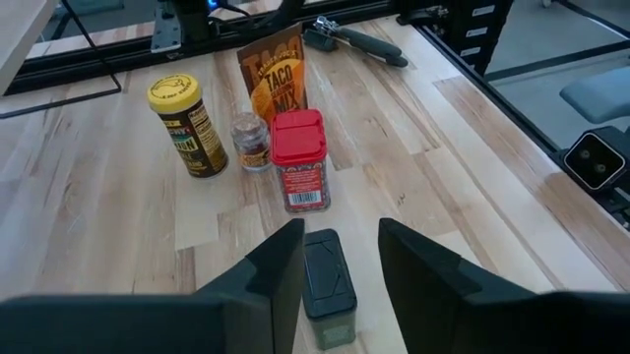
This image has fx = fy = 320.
remaining stroke from the gripper tips to the yellow-capped jar ... 21.1 cm.
end effector lateral offset to the yellow-capped jar ... Left 13.7 cm.
the red tin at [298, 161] depth estimate ... 26.7 cm.
the red tin horizontal offset from tool tip ... Left 2.6 cm.
